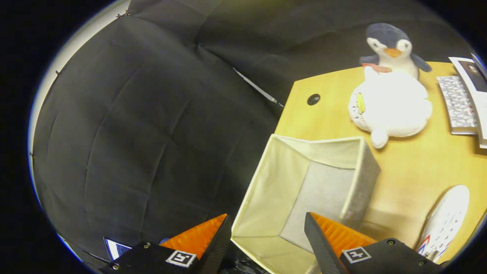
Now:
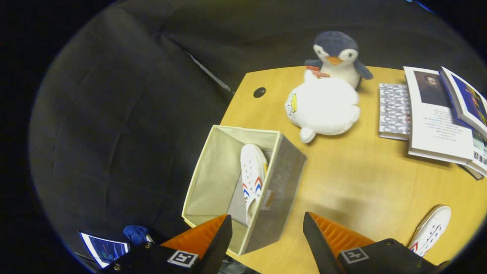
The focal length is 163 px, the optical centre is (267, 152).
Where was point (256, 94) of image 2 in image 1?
[309, 102]
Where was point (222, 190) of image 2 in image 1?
[279, 209]
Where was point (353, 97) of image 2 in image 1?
[423, 91]
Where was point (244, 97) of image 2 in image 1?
[296, 107]
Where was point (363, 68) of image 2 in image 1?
[420, 60]
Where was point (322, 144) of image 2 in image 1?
[394, 148]
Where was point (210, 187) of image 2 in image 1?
[267, 206]
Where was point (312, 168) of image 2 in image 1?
[387, 179]
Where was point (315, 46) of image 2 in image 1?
[369, 39]
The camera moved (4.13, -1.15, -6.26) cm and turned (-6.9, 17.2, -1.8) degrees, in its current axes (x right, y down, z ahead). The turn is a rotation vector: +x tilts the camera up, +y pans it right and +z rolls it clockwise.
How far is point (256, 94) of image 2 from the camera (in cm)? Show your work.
In image 1: (309, 102)
Lens distortion: too large to triangulate
Estimated depth ~ 61.0 cm
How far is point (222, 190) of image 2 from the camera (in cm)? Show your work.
In image 1: (279, 209)
Lens distortion: too large to triangulate
Estimated depth ~ 44.1 cm
